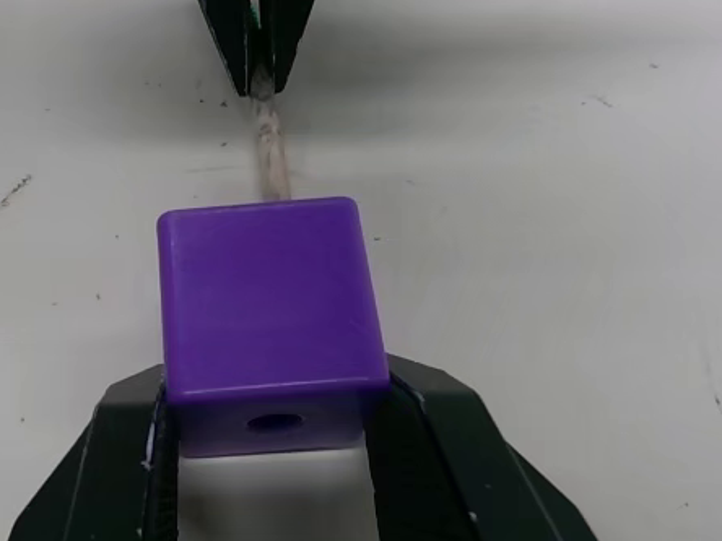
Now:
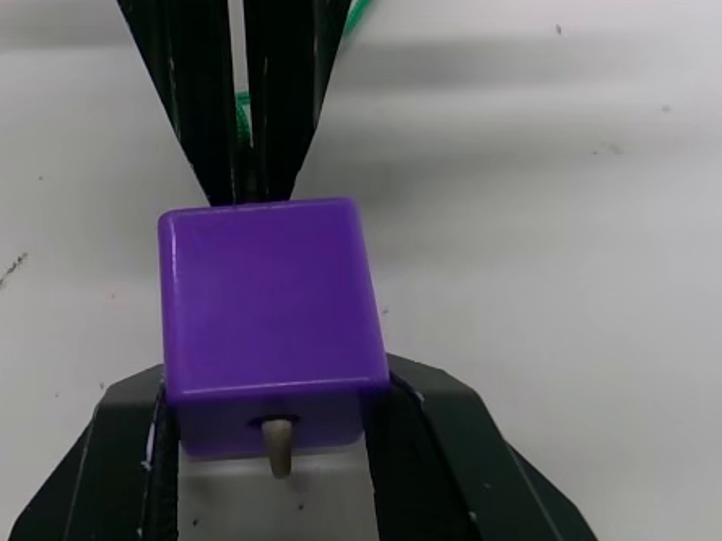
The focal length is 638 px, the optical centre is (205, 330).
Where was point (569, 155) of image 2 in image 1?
[561, 107]
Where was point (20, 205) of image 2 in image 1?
[25, 132]
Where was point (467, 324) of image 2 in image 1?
[456, 255]
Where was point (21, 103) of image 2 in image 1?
[31, 41]
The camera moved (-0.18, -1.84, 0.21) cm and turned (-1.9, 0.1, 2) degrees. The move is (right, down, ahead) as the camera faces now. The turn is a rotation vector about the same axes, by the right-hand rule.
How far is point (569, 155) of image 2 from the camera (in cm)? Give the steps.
In image 1: (561, 107)
Lens distortion: small
With the camera's turn undone = (561, 107) rotated by (1.9, -0.1, -2) degrees = (556, 71)
Parallax in y = 71 - 155 = -84 px
Pixels from centre = 71 - 330 = -259 px
Depth = (focal length × move down - pixels from centre × move ahead) / parallax = (638 × (-1.84) - (-259) × 0.21) / (-84) = (-1173.92 - (-54.39)) / (-84) = -1119.53 / (-84) = 13.3 cm
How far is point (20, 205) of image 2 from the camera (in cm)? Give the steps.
In image 1: (25, 132)
Lens distortion: small
With the camera's turn undone = (25, 132) rotated by (1.9, -0.1, -2) degrees = (15, 115)
Parallax in y = 115 - 205 = -90 px
Pixels from centre = 115 - 330 = -215 px
Depth = (focal length × move down - pixels from centre × move ahead) / parallax = (638 × (-1.84) - (-215) × 0.21) / (-90) = (-1173.92 - (-45.15)) / (-90) = -1128.77 / (-90) = 12.5 cm
